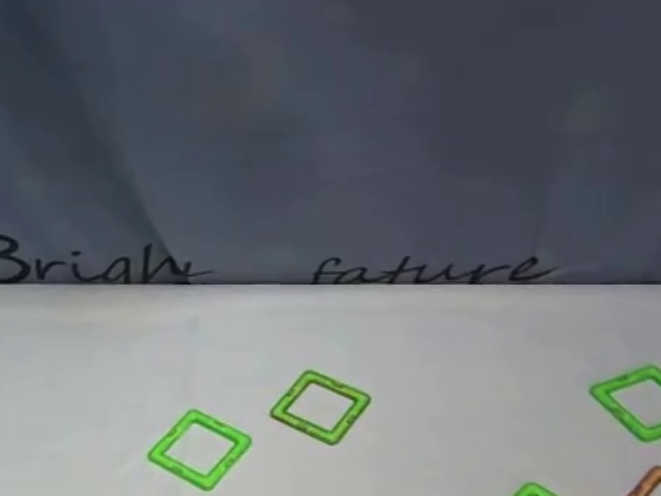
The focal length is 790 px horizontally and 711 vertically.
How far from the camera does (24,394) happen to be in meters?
0.560

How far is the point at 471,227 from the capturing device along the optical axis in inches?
24.91

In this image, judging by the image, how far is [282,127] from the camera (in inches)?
21.42

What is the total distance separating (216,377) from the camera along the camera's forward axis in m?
0.584

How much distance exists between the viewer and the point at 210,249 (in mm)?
635

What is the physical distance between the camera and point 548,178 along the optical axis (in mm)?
605

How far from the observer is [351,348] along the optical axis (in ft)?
2.015
